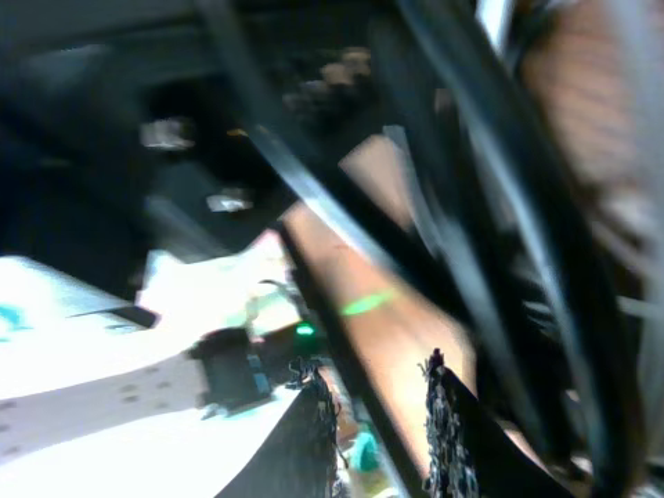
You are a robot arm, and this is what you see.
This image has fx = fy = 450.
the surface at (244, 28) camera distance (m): 0.072
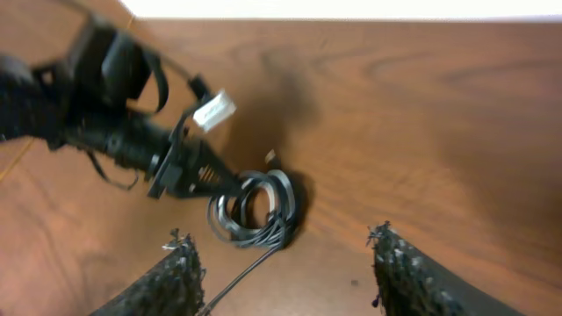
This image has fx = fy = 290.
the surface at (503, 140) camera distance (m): 0.292
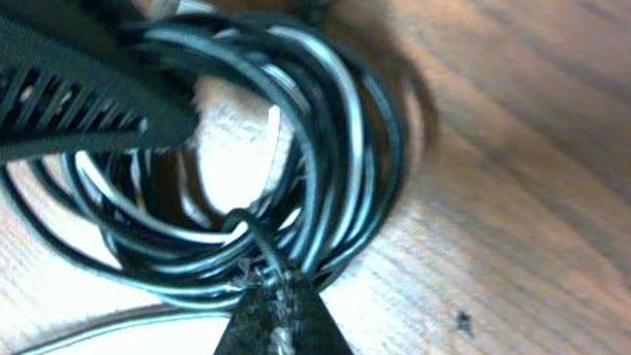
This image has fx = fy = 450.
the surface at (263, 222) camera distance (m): 0.141
